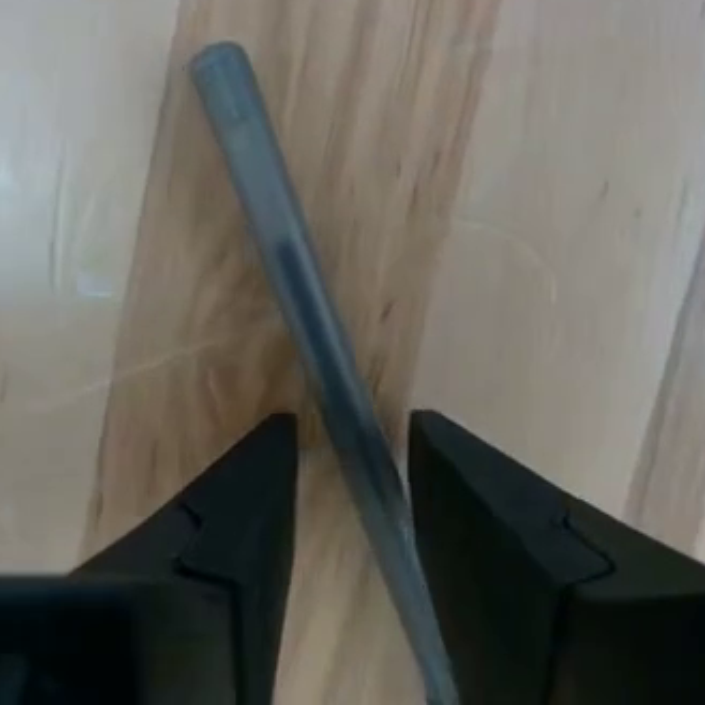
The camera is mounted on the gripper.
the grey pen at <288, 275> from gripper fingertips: 3.0 cm
